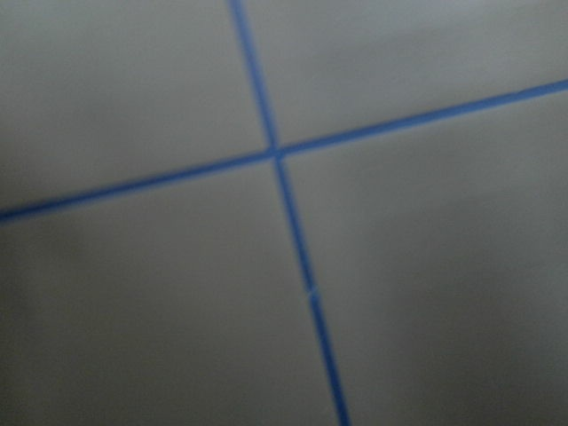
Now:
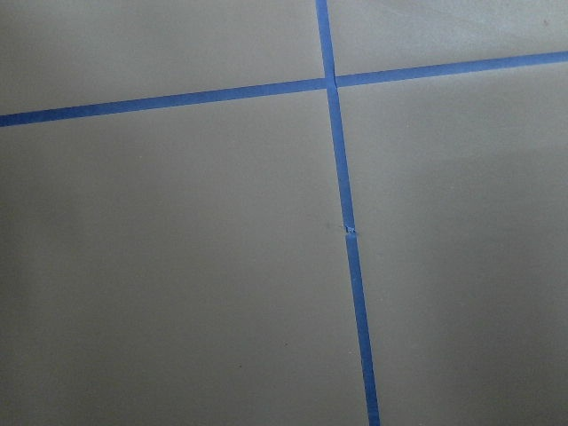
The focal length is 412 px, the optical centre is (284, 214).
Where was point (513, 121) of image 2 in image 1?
[455, 168]
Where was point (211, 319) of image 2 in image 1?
[187, 393]
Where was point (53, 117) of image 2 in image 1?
[14, 218]
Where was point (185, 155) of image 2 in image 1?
[144, 240]
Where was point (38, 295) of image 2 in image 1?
[21, 389]
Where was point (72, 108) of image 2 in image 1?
[31, 208]
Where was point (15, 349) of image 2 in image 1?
out of view
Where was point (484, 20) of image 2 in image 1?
[416, 75]
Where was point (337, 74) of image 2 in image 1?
[281, 144]
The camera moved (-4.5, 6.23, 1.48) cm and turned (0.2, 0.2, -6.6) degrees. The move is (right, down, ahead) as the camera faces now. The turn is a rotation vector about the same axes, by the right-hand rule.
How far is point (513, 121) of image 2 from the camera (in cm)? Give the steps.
Same point in image 1: (455, 168)
Lens distortion: small
With the camera's turn undone = (455, 168) rotated by (-0.2, -0.2, 6.6) degrees = (457, 189)
Parallax in y = 189 − 121 = 68 px
Pixels from centre = 189 − 214 = -25 px
Depth = (focal length × move down − pixels from centre × move ahead) / parallax = (412 × 6.23 − (-25) × 1.48) / 68 = (2566.76 − (-37)) / 68 = 2603.76 / 68 = 38.3 cm
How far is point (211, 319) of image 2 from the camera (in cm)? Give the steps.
Same point in image 1: (187, 393)
Lens distortion: small
With the camera's turn undone = (187, 393) rotated by (-0.2, -0.2, 6.6) degrees = (165, 382)
Parallax in y = 382 − 319 = 63 px
Pixels from centre = 382 − 214 = 168 px
Depth = (focal length × move down − pixels from centre × move ahead) / parallax = (412 × 6.23 − 168 × 1.48) / 63 = (2566.76 − 248.64) / 63 = 2318.12 / 63 = 36.8 cm
